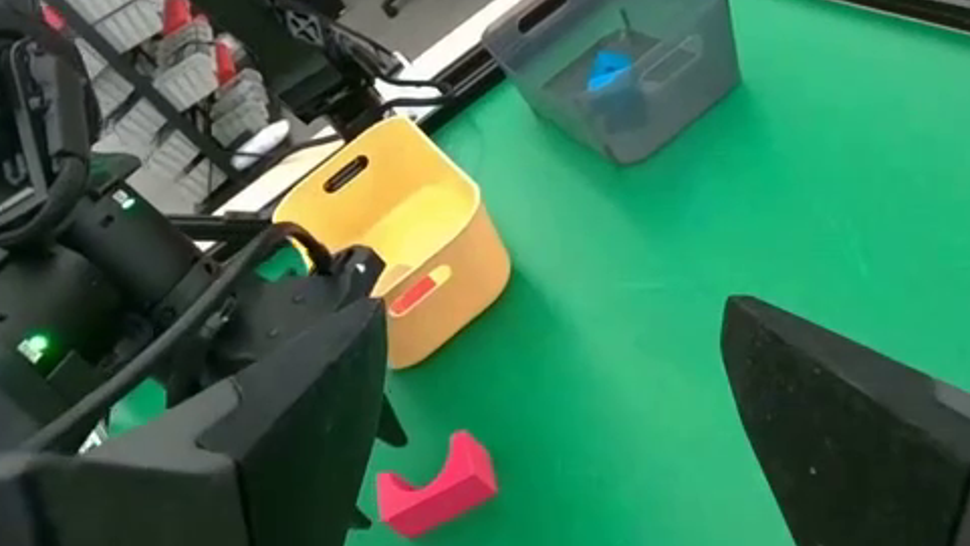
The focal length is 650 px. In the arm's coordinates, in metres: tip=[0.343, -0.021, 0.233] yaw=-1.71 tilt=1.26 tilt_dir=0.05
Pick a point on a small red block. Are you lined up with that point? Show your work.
Small red block: at (416, 508)
Spot straight below the gripper: below the picture
Error right in the picture ≈ -0.181 m
Error up in the picture ≈ 0.089 m
Picture right, in the arm's axes = (cos(yaw), sin(yaw)) = (cos(-1.71), sin(-1.71)) = (-0.139, -0.990)
Picture up, in the arm's axes = (-sin(yaw), cos(yaw)) = (0.990, -0.139)
Move = error right · picture right + error up · picture up = -0.181 · (-0.139, -0.990) + 0.089 · (0.990, -0.139) = (0.113, 0.167) m
Goal = tip + move = (0.343, -0.021) + (0.113, 0.167) = (0.456, 0.146) m
Length of the move = √(0.113² + 0.167²) = 0.202 m
Lined up (within 0.02 m)? 0.202 ≥ 0.02, so no
